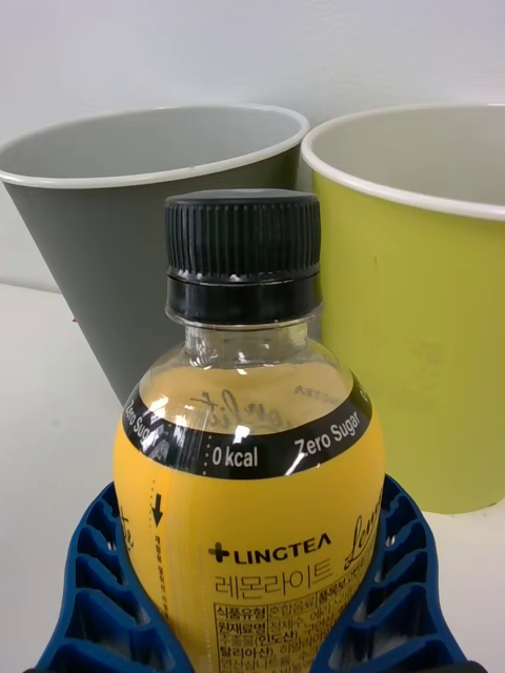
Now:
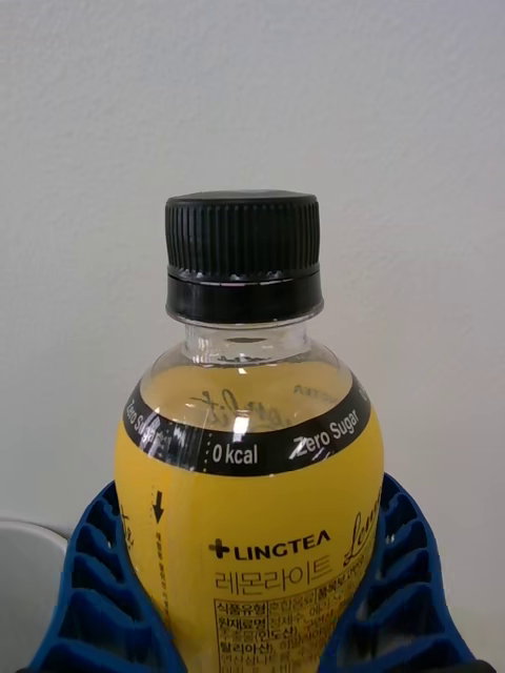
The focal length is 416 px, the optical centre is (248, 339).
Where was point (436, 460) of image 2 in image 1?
out of view
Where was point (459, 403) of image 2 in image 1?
out of view
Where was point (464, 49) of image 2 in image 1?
out of view
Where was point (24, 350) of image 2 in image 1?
out of view
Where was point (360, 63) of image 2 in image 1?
out of view
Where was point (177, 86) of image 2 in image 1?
out of view
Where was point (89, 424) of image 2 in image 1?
out of view
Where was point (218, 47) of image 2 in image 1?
out of view
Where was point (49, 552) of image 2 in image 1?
[242, 112]
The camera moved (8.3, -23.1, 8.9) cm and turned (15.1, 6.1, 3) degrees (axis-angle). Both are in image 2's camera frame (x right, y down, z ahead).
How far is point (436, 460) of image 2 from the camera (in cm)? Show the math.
Match in image 1: out of view, so can't triangulate
Estimated depth ≈ 21.3 cm
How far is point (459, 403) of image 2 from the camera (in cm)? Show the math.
Match in image 1: out of view, so can't triangulate
Estimated depth ≈ 20.1 cm
